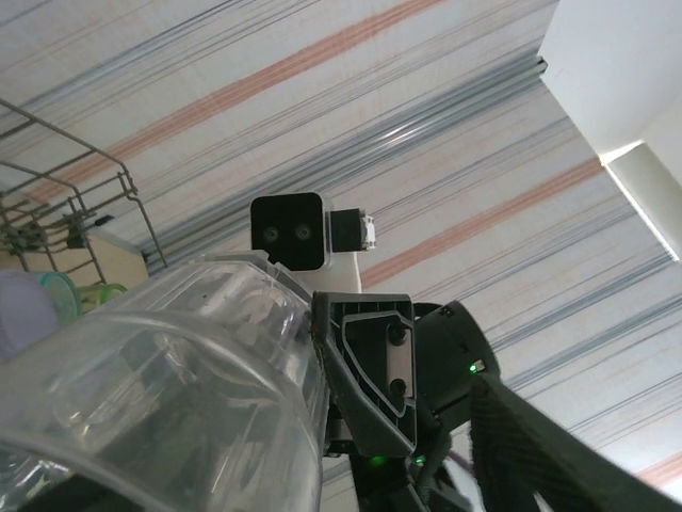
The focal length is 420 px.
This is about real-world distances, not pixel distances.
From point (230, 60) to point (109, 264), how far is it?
0.40m

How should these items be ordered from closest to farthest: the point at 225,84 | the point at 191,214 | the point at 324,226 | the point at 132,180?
the point at 324,226 < the point at 225,84 < the point at 132,180 < the point at 191,214

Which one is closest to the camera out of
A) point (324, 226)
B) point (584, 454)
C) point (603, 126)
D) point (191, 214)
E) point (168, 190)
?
point (584, 454)

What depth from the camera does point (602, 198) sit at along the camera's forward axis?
82.5 centimetres

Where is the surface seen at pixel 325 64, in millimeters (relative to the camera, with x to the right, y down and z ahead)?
(-18, -296, 651)

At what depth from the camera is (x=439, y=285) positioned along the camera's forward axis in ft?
2.70

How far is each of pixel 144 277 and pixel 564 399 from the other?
2.675 ft

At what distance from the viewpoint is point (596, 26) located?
3.381ft

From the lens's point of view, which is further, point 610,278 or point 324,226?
point 610,278

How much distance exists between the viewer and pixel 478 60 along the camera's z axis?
32.11 inches

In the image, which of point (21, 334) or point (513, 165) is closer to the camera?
point (21, 334)

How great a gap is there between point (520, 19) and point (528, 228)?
0.39 m

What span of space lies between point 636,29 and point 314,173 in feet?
3.17

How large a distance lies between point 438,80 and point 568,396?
64.1 centimetres

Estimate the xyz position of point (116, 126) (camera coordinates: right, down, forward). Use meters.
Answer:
(-0.309, -0.178, 0.578)

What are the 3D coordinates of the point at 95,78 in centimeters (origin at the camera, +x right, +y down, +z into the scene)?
(-29.4, -21.3, 50.1)

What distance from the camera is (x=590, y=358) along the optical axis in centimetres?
75.4

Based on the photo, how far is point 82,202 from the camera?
0.66m

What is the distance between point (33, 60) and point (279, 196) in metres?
0.42

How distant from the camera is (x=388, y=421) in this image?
0.14m

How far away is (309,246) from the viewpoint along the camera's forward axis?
0.700ft

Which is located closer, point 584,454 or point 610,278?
point 584,454

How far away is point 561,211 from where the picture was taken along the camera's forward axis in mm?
829
